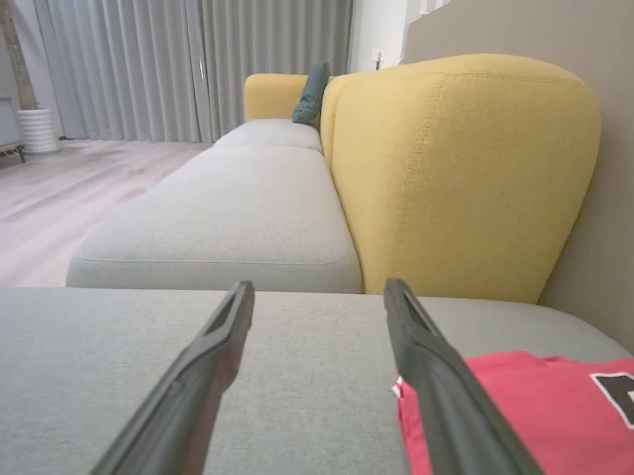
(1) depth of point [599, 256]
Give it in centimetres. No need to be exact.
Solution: 48 centimetres
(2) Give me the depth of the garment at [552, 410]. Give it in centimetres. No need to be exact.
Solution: 21 centimetres
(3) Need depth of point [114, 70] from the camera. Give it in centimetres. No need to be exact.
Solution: 339 centimetres
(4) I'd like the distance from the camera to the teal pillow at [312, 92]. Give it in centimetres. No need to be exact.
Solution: 229 centimetres
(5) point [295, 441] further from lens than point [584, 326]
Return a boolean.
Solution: false
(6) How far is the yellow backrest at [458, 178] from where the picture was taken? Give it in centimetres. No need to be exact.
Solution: 48 centimetres
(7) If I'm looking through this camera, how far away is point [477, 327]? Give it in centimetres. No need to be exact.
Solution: 39 centimetres
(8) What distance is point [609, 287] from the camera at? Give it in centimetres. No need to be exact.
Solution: 46 centimetres
